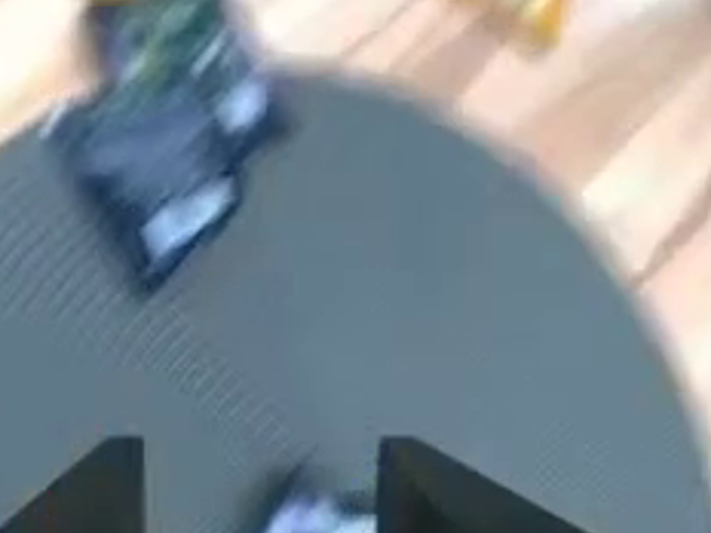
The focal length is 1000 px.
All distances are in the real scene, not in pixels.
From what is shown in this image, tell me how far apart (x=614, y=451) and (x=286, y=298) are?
16.6 centimetres

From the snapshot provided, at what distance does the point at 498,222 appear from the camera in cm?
45.2

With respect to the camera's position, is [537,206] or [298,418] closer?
[298,418]

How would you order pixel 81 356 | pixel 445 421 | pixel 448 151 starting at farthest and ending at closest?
pixel 448 151 > pixel 445 421 > pixel 81 356

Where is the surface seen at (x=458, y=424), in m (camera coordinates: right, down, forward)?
(0.040, 0.064, 0.409)

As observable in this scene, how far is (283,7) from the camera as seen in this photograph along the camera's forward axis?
427 millimetres

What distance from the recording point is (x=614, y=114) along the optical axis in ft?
1.686

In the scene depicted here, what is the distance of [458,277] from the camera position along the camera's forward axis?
0.431 m

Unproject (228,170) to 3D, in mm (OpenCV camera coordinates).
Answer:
(-47, -35, 362)

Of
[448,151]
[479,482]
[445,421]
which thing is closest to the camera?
[479,482]

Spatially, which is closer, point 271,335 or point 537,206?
point 271,335

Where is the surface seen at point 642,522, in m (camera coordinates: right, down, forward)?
(0.120, 0.110, 0.445)

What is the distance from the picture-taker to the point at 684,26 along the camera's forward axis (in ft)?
1.849

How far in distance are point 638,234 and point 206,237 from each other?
9.13 inches

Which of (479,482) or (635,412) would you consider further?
(635,412)

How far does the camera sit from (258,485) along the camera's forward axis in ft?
1.164

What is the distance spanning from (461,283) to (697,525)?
0.502 feet

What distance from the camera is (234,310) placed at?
370 millimetres

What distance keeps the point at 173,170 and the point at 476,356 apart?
0.153 metres

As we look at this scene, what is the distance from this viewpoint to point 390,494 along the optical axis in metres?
0.102

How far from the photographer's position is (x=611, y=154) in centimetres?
50.4

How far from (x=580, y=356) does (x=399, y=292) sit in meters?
0.094

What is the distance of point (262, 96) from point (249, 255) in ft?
0.210
